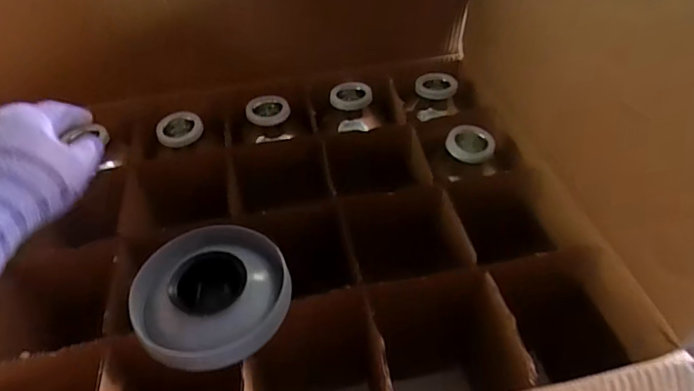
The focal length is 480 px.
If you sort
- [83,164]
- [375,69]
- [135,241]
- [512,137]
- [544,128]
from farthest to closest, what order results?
[375,69] → [512,137] → [544,128] → [135,241] → [83,164]

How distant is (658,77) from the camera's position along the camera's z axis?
1.367 ft

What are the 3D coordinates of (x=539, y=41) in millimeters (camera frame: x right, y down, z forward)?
(231, -184, 580)

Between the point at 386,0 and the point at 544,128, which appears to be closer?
the point at 544,128

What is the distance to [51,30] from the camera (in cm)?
61.1

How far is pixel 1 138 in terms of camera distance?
0.33 metres

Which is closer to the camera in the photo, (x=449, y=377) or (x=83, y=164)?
(x=83, y=164)

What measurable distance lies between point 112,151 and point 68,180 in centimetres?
32.1

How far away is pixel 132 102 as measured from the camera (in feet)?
2.19

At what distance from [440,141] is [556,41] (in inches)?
6.80

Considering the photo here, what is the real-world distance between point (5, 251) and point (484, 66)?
1.983 ft

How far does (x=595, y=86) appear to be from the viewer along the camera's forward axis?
1.613ft

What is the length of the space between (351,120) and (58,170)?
415mm

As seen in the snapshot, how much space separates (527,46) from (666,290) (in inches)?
12.76

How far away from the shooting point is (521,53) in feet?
2.00

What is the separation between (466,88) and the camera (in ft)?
2.43

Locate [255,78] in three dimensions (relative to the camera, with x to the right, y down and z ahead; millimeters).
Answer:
(-138, -177, 731)

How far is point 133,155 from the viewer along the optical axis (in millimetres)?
623

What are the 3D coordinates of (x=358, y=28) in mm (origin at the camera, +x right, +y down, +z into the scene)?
(18, -253, 733)

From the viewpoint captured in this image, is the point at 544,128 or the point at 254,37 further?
the point at 254,37

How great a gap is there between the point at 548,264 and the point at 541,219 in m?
0.05

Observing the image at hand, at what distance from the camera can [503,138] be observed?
0.66 m

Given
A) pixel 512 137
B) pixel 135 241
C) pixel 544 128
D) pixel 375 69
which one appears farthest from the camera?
pixel 375 69
